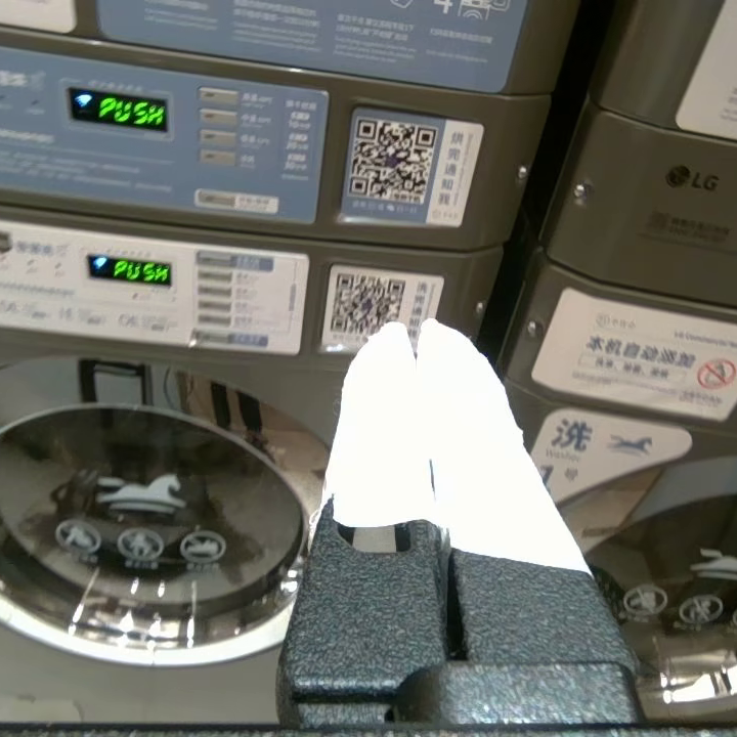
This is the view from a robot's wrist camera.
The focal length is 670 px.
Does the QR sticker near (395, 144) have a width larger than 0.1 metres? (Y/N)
N
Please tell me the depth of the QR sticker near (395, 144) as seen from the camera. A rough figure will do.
about 0.51 metres
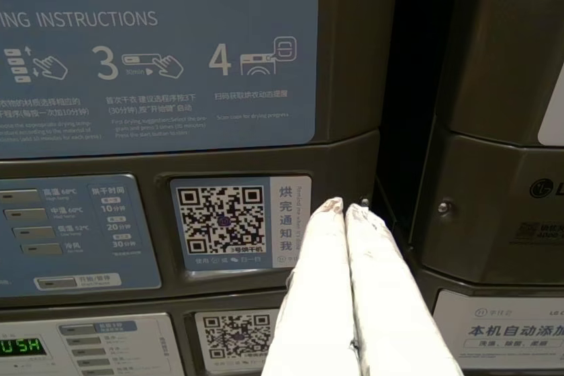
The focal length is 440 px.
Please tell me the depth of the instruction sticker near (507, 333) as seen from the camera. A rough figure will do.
about 0.43 metres
